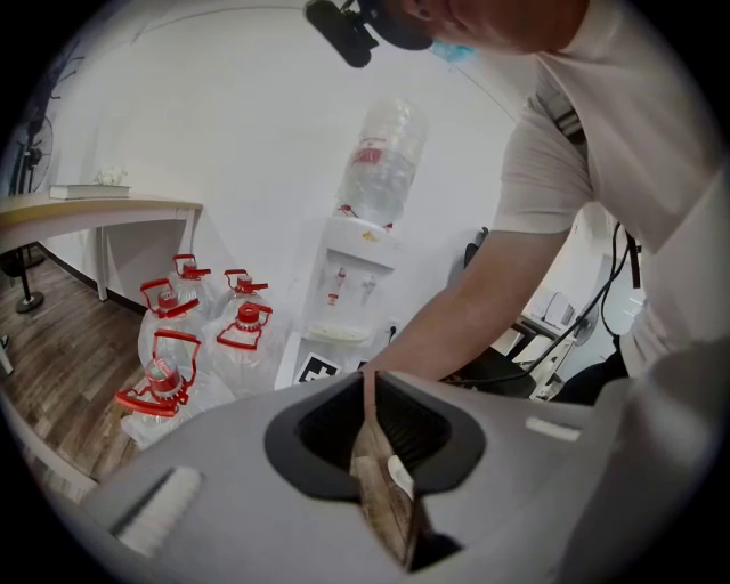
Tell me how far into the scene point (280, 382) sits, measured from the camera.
approx. 41.1 cm
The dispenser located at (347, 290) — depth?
approx. 62.0 cm
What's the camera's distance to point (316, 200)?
approx. 72.8 cm
